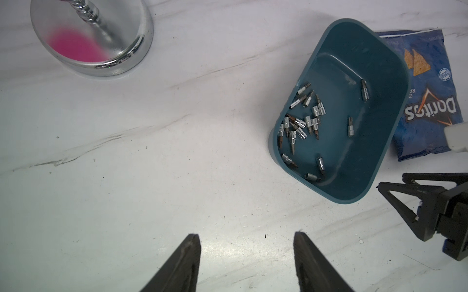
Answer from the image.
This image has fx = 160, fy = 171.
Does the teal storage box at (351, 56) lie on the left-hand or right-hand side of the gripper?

right

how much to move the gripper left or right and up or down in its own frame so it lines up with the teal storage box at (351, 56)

right: 8 inches, then up: 4 inches

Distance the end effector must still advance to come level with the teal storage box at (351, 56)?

11 inches

